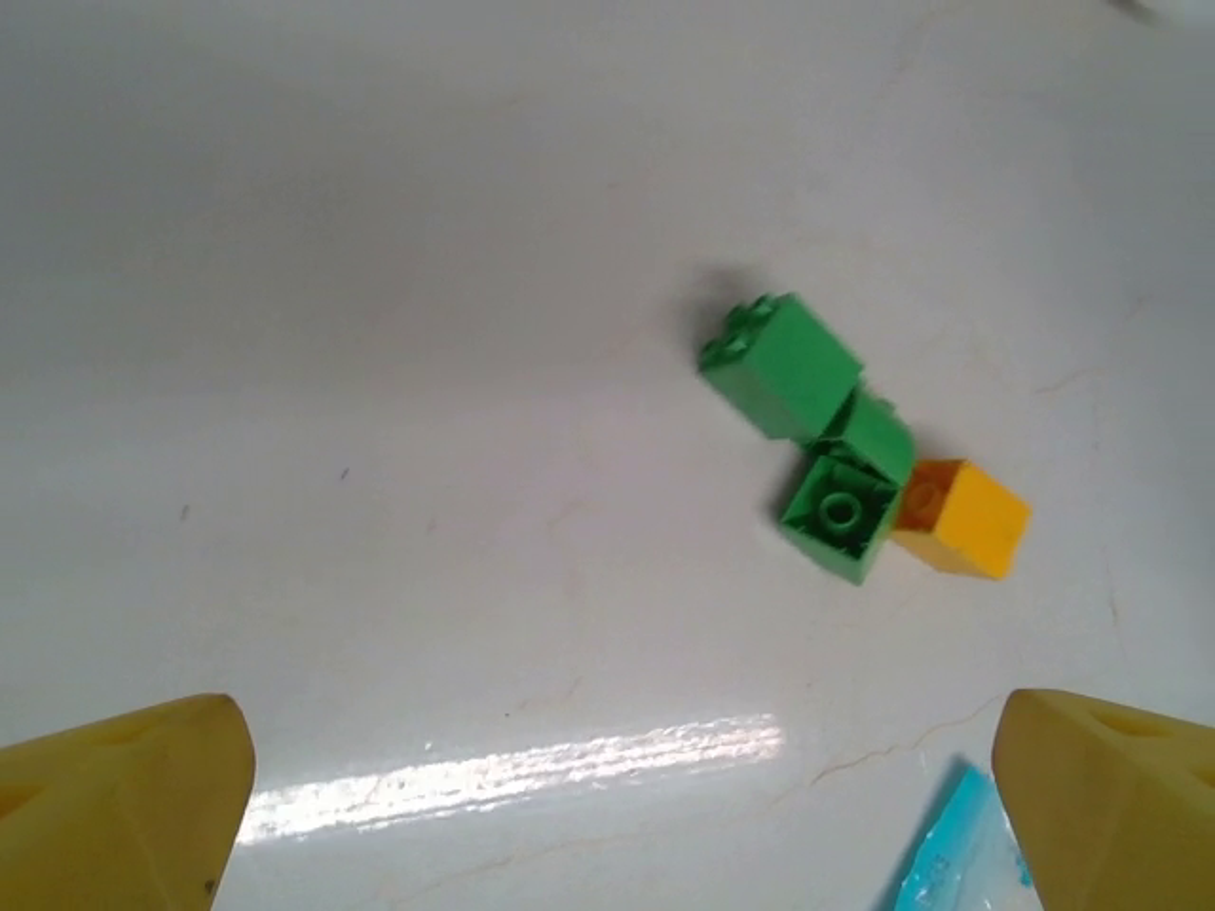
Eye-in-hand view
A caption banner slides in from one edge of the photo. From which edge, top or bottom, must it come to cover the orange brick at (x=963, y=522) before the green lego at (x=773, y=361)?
bottom
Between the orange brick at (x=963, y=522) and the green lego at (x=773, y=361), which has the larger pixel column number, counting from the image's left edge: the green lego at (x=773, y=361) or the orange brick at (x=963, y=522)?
the orange brick
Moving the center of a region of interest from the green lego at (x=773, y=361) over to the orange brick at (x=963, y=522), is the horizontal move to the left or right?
right
